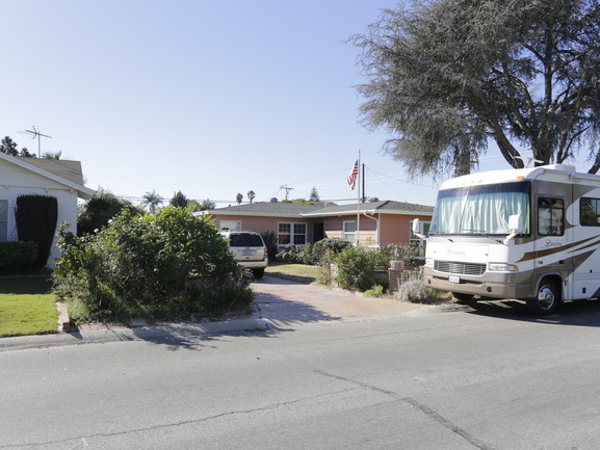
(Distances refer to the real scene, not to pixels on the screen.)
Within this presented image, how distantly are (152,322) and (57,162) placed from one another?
52.2 ft

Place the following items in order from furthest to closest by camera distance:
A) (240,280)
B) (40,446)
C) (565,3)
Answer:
1. (565,3)
2. (240,280)
3. (40,446)

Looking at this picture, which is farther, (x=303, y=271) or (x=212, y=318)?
(x=303, y=271)

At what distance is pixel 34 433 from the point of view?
406cm

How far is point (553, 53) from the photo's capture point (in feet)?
55.8

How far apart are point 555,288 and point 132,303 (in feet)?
30.7

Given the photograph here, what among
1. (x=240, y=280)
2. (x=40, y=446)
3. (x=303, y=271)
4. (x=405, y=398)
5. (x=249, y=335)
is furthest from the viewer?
(x=303, y=271)

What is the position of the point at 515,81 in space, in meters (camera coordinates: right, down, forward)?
(8.45, -5.63, 17.92)

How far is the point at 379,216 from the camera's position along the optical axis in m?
23.5

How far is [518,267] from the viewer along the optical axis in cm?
961

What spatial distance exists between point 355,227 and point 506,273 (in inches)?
624

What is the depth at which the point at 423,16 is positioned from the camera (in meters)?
16.9

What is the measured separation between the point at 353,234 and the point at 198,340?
59.6 feet

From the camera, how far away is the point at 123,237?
937 centimetres

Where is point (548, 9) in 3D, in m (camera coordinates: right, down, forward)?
(8.42, -7.29, 15.45)

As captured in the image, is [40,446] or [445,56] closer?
[40,446]

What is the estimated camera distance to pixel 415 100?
1736cm

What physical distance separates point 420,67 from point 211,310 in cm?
1218

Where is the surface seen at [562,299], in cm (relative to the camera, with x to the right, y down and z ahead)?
(611, 175, 1063)

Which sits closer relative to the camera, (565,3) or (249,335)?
(249,335)

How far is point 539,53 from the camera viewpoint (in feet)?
56.7

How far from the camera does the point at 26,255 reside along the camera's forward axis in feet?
46.7

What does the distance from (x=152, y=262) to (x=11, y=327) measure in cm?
266
